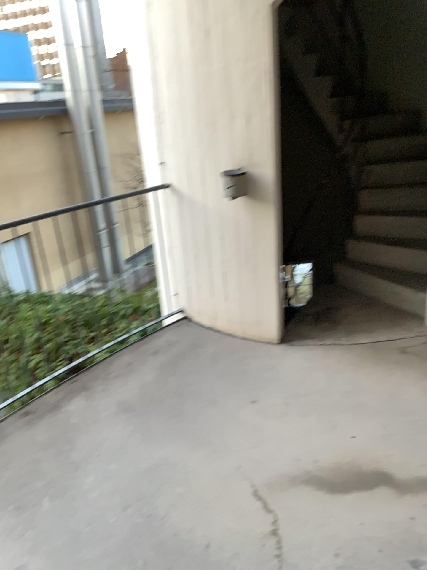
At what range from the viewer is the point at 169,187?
3.42 meters

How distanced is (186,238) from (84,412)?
140cm

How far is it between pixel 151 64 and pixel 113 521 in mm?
2732

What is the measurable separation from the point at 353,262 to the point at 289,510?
2.58 meters

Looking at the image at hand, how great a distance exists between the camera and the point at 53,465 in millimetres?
2203

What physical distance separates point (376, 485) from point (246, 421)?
2.26 feet

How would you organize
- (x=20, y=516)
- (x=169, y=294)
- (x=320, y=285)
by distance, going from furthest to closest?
1. (x=320, y=285)
2. (x=169, y=294)
3. (x=20, y=516)

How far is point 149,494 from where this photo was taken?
2010 millimetres

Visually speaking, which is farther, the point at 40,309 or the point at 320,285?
the point at 320,285

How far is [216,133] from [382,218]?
181 centimetres

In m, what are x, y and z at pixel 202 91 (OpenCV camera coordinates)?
(-0.06, -1.14, 2.90)

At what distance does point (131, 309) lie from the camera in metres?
3.34

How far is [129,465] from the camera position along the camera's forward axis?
2.17 meters

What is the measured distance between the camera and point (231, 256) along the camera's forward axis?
316 centimetres

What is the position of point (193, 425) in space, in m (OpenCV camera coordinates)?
(-0.10, 0.75, 2.42)

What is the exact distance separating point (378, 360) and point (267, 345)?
2.31 ft

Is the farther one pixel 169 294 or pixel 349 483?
pixel 169 294

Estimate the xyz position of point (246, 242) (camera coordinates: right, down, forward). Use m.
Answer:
(0.22, -0.23, 3.04)

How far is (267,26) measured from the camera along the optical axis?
2.52 meters

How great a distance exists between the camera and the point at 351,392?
2.60 metres

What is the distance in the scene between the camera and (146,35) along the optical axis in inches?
123

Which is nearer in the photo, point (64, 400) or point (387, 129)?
point (64, 400)

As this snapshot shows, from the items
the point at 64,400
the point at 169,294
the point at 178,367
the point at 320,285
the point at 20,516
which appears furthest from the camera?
the point at 320,285
